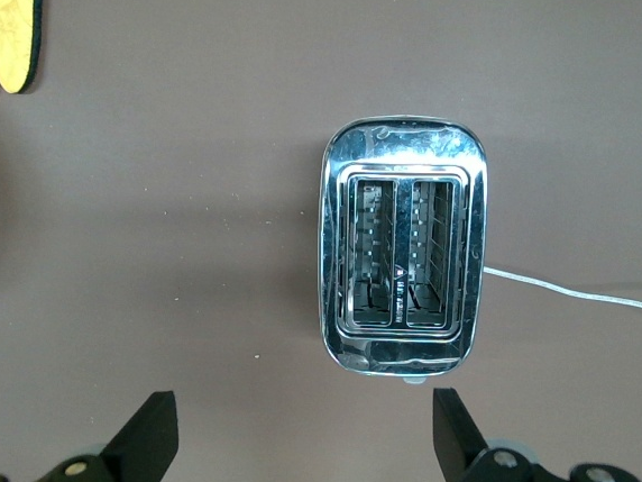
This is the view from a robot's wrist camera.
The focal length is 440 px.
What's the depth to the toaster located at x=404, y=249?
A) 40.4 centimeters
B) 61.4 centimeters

A

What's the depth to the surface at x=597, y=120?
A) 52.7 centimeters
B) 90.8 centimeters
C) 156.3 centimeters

A

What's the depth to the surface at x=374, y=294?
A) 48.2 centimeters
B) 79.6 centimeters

A

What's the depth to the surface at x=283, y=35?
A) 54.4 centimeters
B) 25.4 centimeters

A

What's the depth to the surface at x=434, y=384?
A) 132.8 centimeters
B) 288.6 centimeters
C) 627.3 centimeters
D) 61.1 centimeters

D

